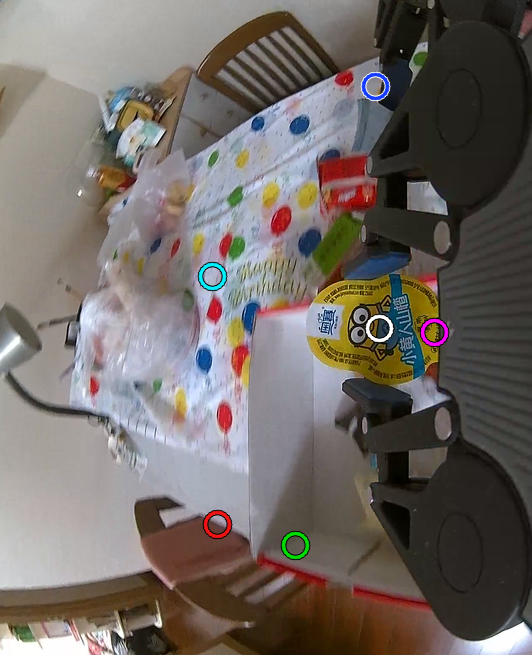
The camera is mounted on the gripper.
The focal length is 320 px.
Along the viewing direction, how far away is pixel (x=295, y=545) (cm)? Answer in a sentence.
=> The camera is separated from pixel (x=295, y=545) by 31.0 centimeters.
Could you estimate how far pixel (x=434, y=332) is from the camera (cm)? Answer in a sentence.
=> The camera is separated from pixel (x=434, y=332) by 12.7 centimeters.
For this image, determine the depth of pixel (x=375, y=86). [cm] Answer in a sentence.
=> The depth of pixel (x=375, y=86) is 38.6 centimeters.
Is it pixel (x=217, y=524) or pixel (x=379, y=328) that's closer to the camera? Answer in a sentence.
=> Comparing pixel (x=217, y=524) and pixel (x=379, y=328), the smaller distance from the camera belongs to pixel (x=379, y=328).
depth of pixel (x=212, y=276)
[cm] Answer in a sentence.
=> Along the camera's viewing axis, pixel (x=212, y=276) is 57.0 centimeters out.
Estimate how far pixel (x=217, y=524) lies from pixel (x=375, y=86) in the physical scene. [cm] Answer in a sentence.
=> The 3D distance between pixel (x=375, y=86) and pixel (x=217, y=524) comes to 98.8 centimeters.
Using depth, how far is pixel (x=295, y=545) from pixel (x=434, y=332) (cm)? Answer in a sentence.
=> In the real scene, pixel (x=295, y=545) and pixel (x=434, y=332) are separated by 31.7 centimeters, point to point.
